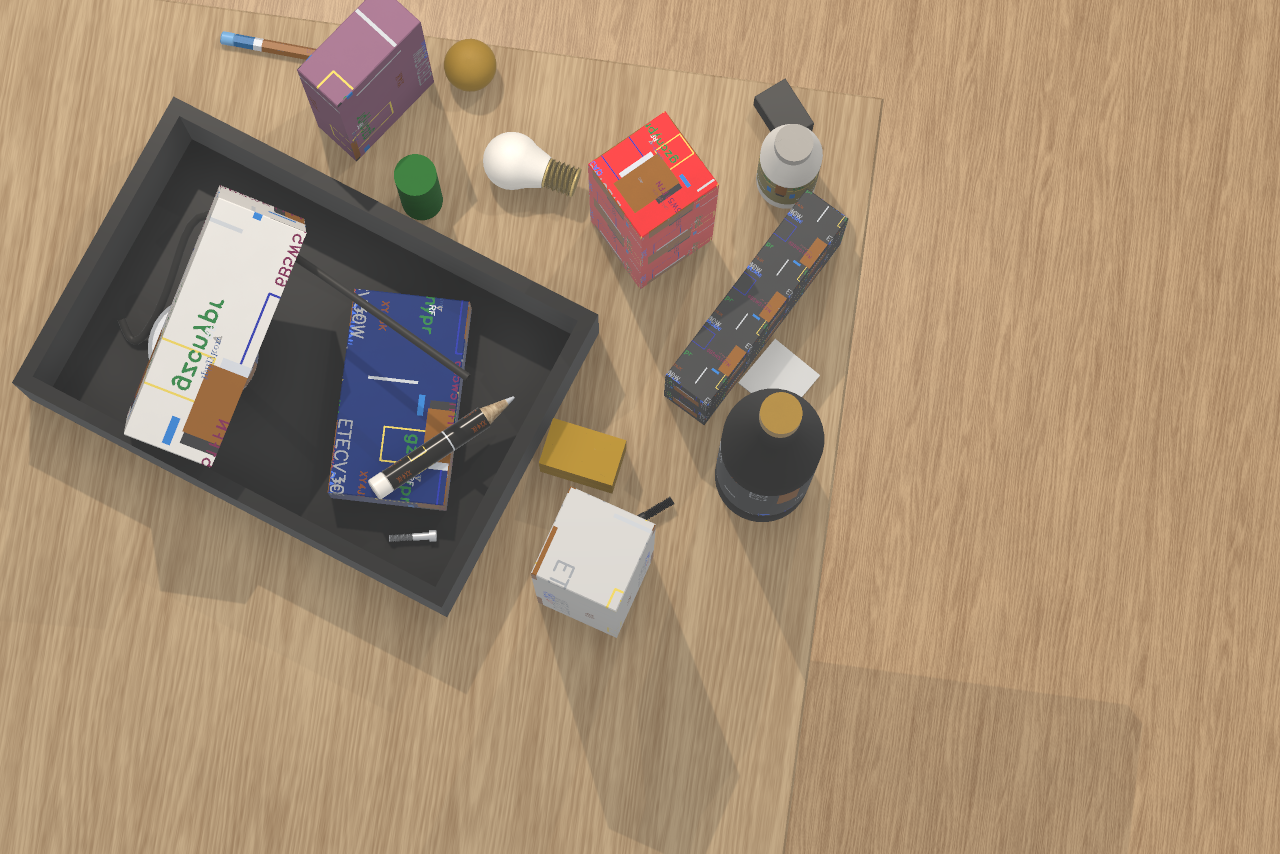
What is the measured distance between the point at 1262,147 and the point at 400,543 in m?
1.340

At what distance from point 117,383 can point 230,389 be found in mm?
176

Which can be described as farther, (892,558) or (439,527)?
(892,558)

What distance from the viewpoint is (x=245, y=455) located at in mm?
2457

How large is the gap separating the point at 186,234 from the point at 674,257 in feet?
1.269

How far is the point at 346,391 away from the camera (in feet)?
7.979

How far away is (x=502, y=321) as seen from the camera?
2475mm

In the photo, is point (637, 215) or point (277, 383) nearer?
point (637, 215)

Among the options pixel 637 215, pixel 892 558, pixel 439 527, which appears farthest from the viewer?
pixel 892 558

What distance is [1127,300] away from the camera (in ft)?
10.987

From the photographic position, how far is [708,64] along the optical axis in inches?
133.44

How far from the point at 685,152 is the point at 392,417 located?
12.88 inches

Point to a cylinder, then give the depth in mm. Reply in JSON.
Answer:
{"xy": [418, 187], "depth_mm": 2409}

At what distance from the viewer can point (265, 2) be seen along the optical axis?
3.398 m

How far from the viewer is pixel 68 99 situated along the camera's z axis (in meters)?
2.506

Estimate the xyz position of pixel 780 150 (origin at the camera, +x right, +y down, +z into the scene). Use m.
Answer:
(0.109, -0.215, 2.381)

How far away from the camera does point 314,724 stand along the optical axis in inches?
95.48

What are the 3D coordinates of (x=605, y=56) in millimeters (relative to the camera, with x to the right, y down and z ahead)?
(-38, -409, 3390)

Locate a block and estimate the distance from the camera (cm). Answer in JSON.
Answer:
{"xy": [781, 107], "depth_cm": 248.1}
